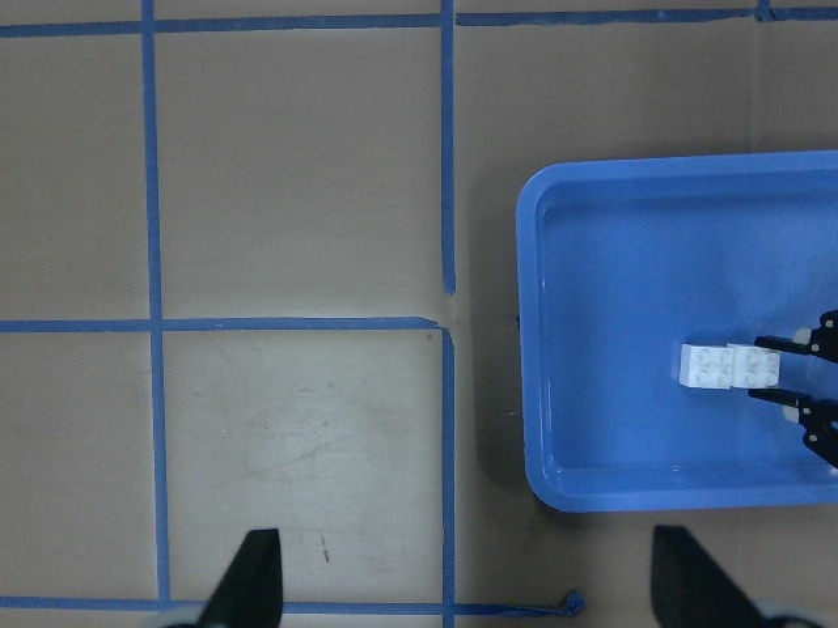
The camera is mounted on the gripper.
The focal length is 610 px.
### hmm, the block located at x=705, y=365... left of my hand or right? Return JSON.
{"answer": "right"}

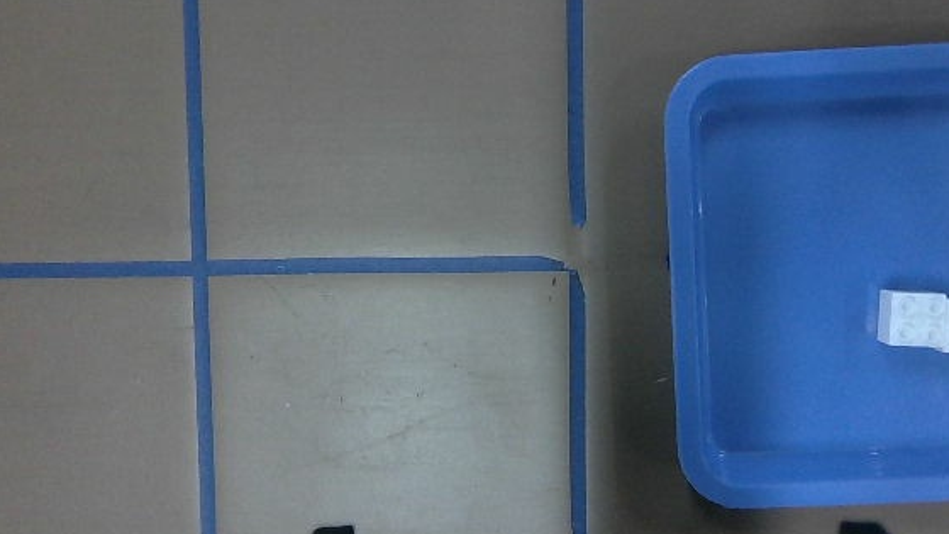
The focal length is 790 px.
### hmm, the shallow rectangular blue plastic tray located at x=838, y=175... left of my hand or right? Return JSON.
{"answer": "right"}

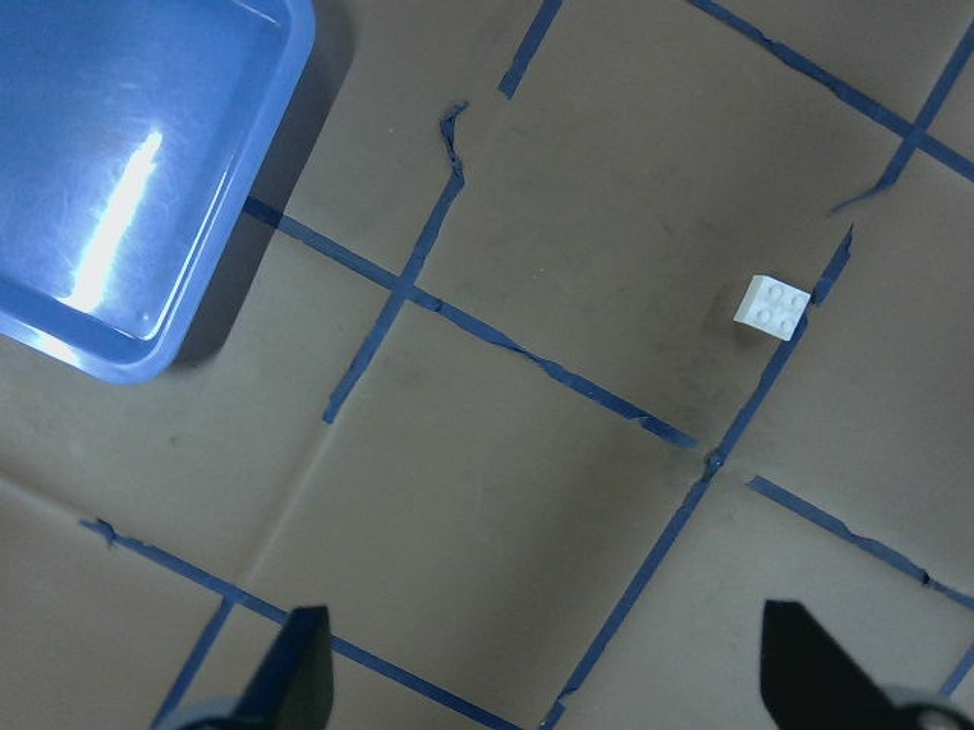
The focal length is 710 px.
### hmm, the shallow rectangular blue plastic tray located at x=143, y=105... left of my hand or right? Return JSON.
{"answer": "left"}

